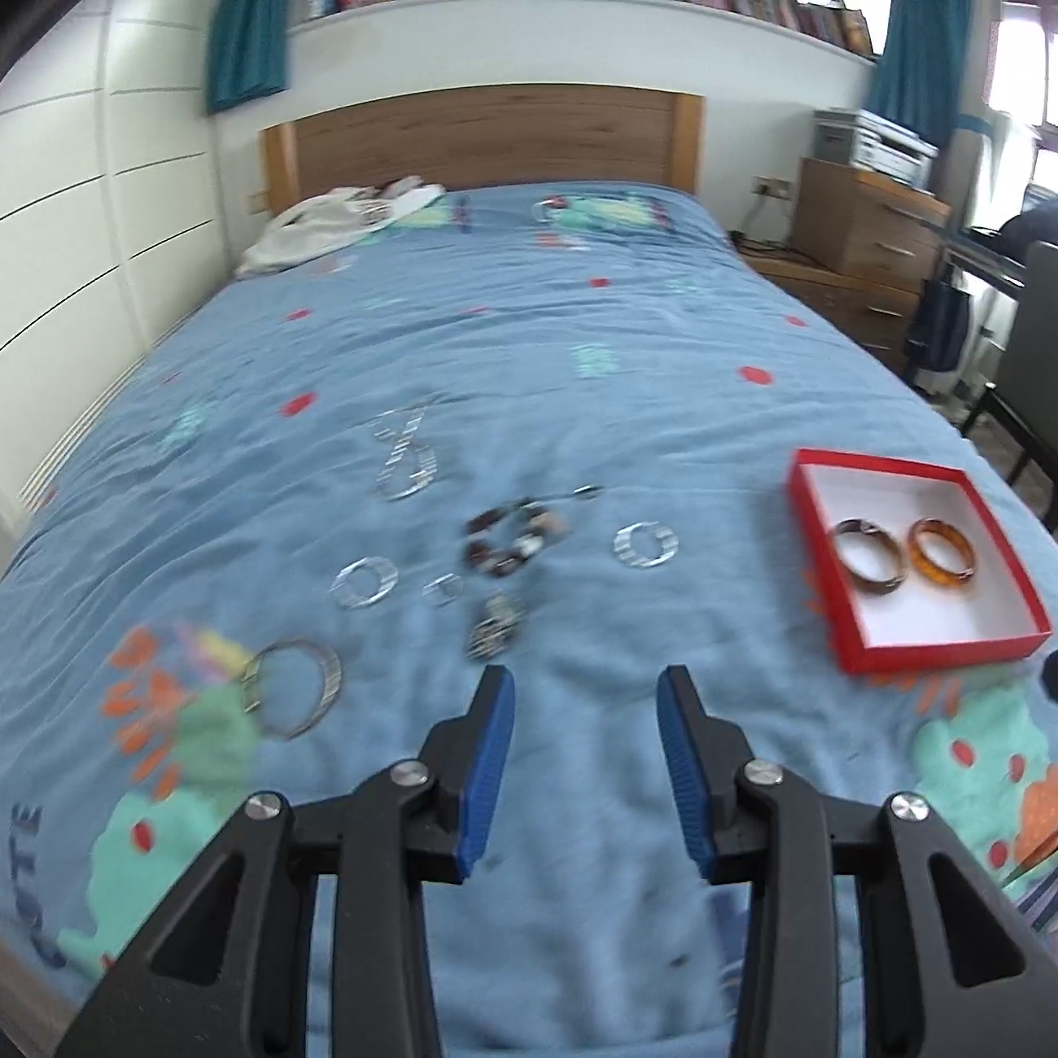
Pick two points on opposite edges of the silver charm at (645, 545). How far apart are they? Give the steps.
Real size: about 4.8 cm
Endpoints: (614, 545), (679, 545)
Apparent size = 679 - 614 = 65 px
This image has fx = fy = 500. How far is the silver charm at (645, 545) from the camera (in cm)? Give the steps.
Depth = focal length * real size / apparent size = 500 * 4.8 / 65 = 36.9 cm
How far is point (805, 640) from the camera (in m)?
0.308
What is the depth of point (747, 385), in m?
0.552
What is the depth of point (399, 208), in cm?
108.3
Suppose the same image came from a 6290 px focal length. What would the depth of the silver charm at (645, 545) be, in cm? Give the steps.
Depth = focal length * real size / apparent size = 6290 * 4.8 / 65 = 464.5 cm
